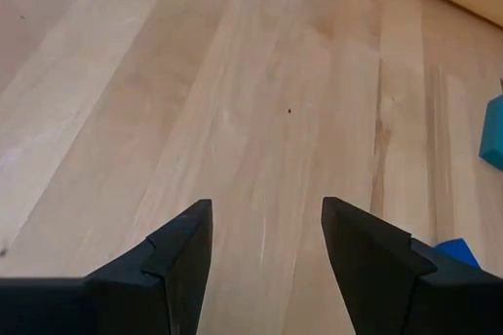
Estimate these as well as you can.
### To get the teal-blue block at pixel (x=501, y=138) to the horizontal middle of the wrist-camera image, which way does it need to be moved sideways?
Options: left | right
left

### Say the robot moves its gripper 74mm forward in the direction it's pointing. Would the fingertips end up short of where they'd be level with the teal-blue block at pixel (x=501, y=138)?
Options: Yes | No
Yes

